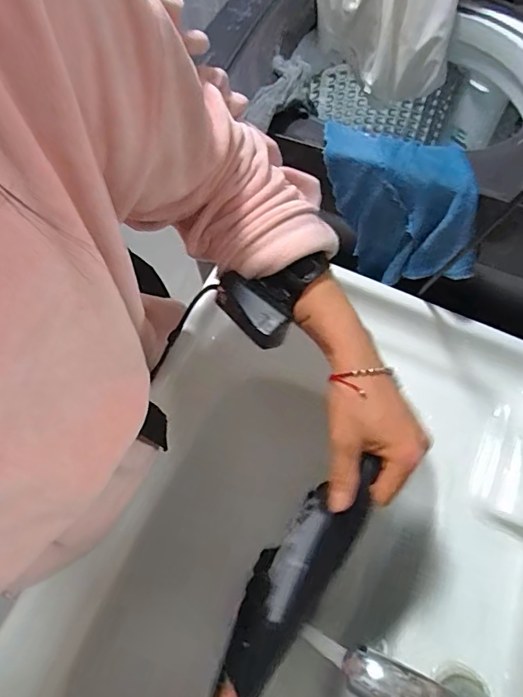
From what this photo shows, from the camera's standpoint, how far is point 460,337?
55.9 centimetres

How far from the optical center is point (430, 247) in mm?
507

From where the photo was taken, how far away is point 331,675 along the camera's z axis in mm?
586

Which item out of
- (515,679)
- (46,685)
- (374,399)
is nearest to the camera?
(374,399)

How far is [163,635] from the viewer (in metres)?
0.57

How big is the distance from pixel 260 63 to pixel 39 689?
77.9cm

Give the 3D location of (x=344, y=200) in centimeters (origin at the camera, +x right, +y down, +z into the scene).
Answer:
(9.2, -16.7, 52.0)

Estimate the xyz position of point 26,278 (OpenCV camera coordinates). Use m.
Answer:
(-0.122, -0.037, 0.241)

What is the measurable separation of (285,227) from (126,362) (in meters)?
0.16

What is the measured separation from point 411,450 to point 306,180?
267 millimetres

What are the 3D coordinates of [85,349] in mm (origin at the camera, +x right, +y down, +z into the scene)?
(-117, 0, 315)

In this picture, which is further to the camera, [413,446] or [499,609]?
[499,609]

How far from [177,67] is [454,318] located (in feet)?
1.39

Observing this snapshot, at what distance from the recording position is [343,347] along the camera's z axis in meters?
0.38

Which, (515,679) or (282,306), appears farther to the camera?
(515,679)

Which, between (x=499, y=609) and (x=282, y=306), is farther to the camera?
(x=499, y=609)

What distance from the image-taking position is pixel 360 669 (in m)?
0.39

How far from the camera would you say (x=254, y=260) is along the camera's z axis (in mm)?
382

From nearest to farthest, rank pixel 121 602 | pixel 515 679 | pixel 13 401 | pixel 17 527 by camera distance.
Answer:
pixel 13 401 < pixel 17 527 < pixel 515 679 < pixel 121 602

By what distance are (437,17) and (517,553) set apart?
76.7cm

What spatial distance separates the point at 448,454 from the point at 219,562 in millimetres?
305

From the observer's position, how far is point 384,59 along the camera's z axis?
0.80m

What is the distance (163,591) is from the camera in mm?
593
